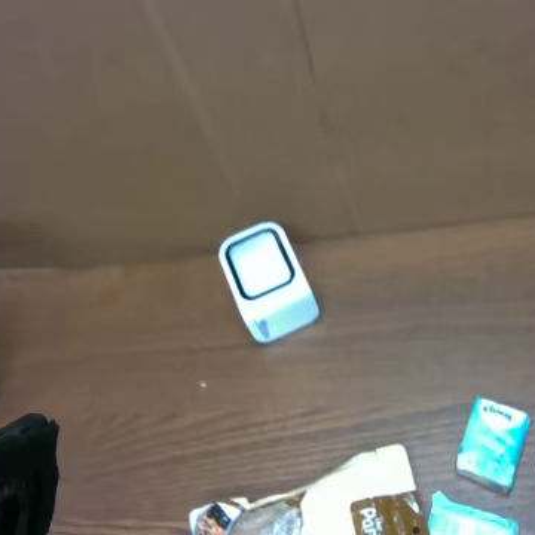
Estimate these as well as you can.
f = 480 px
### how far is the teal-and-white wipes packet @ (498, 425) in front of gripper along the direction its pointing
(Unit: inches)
about 11.3 inches

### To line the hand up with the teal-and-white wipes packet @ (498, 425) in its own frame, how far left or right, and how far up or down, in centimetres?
right: 17.9 centimetres, then down: 26.1 centimetres

